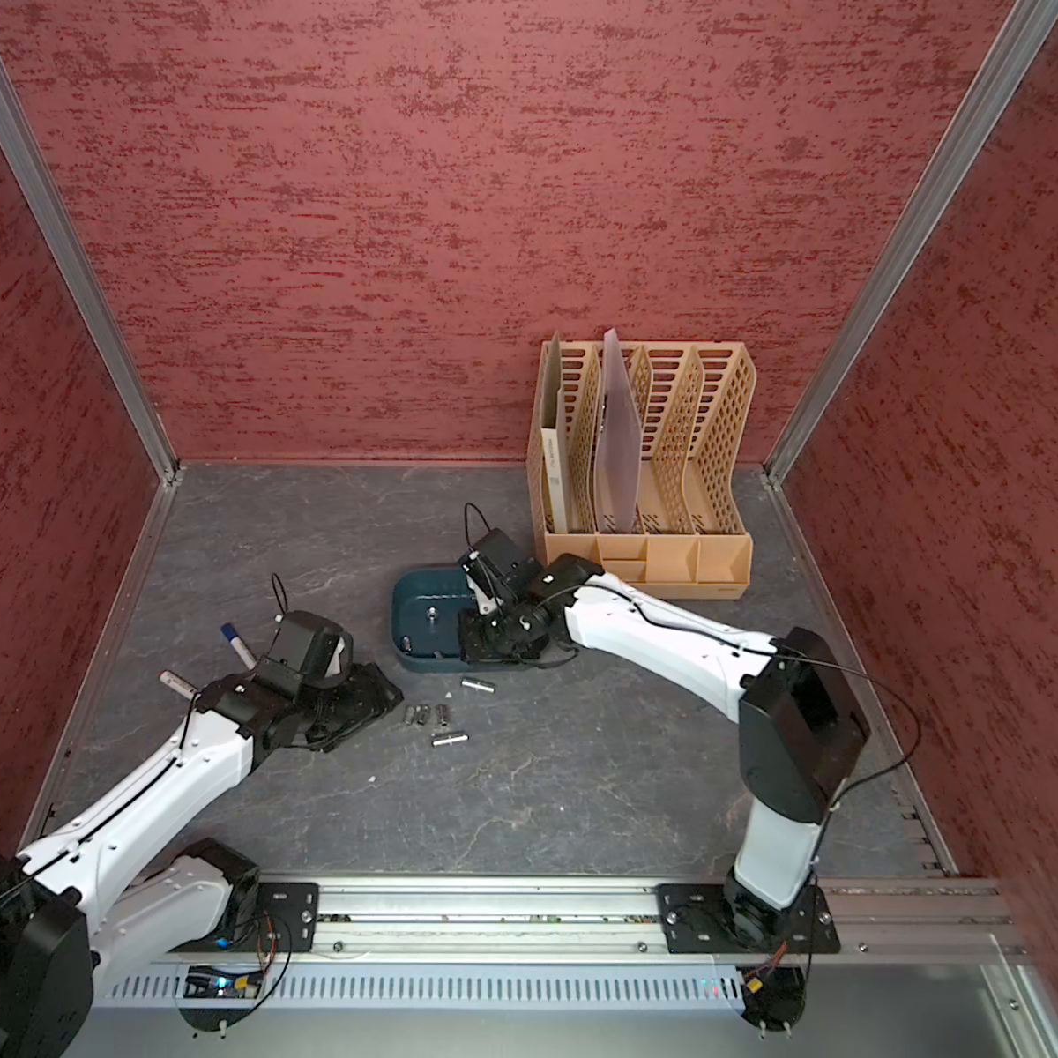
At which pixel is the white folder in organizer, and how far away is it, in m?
(551, 450), 0.885 m
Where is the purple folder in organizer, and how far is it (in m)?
(616, 513), 1.153 m
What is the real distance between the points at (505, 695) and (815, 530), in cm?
66.9
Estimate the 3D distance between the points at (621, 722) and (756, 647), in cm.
44.8
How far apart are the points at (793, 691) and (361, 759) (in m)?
0.56
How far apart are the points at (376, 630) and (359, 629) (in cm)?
3.0
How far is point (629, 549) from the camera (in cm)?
103.0
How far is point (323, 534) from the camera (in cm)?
113.0
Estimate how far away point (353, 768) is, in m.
0.87
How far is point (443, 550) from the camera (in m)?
1.11
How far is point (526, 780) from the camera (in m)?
0.86
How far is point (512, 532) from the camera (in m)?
1.14
